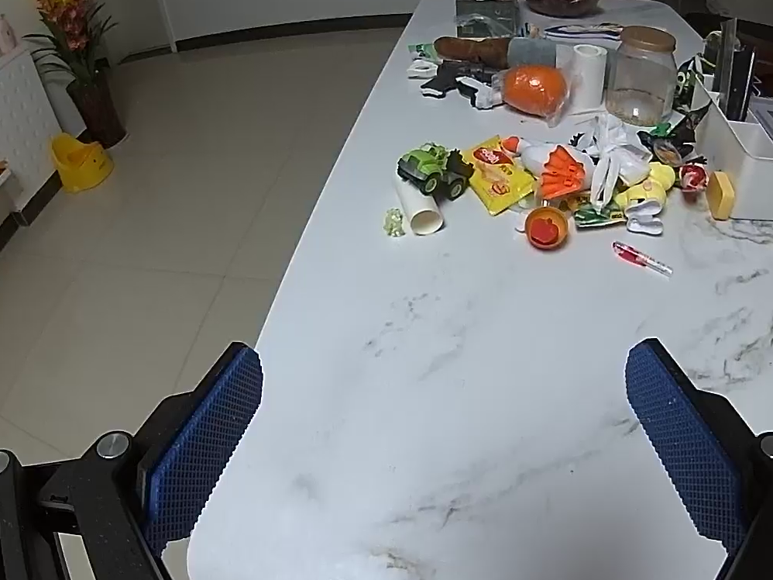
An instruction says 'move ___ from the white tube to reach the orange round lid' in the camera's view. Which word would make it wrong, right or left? left
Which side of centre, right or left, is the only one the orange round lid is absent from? left
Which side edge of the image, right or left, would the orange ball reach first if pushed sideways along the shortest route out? right
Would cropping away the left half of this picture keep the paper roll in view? yes
